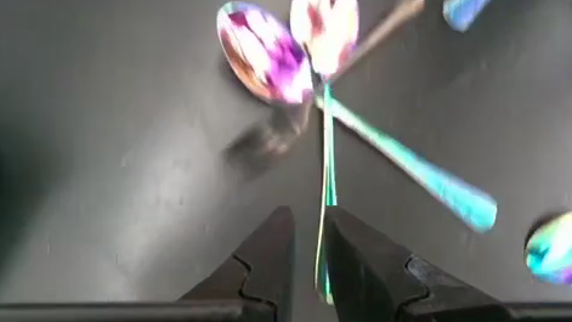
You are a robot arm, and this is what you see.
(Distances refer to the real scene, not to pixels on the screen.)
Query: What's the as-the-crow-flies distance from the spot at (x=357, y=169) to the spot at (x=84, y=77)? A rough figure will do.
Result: Around 17 centimeters, point to point.
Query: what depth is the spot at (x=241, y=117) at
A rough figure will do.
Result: Roughly 24 centimeters.
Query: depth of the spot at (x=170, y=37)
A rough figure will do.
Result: The depth is 24 centimeters.
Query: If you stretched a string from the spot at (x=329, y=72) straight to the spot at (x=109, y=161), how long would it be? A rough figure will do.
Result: Straight line: 14 centimeters.
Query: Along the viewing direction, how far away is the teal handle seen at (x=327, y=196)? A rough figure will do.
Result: The teal handle seen at (x=327, y=196) sits about 24 centimeters away.
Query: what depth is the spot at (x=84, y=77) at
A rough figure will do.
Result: The spot at (x=84, y=77) sits about 23 centimeters away.
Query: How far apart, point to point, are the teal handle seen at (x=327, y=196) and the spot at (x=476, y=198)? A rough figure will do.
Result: That's roughly 10 centimeters.
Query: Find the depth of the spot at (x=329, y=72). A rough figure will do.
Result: The camera is 25 centimeters from the spot at (x=329, y=72).
